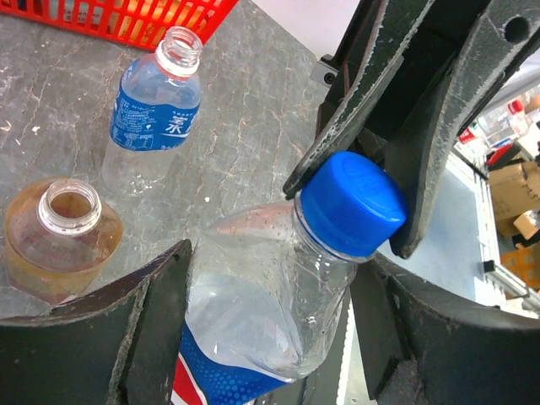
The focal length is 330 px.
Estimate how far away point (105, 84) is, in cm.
41.8
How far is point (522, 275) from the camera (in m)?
2.249
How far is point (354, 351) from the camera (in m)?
0.477
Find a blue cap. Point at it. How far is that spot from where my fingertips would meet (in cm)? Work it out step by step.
Where the fingertips would meet: at (270, 247), depth ≈ 14.9 cm
Blue cap: at (353, 204), depth ≈ 8.9 cm
Forward = object depth − fingertip depth = 8.9 − 14.9 = -6.0 cm
Right of the fingertips ≈ 2.3 cm
Down from the fingertips ≈ -1.9 cm
Distance = √(forward² + right² + down²) = √((-6.0)² + 2.3² + (-1.9)²) = 6.7 cm
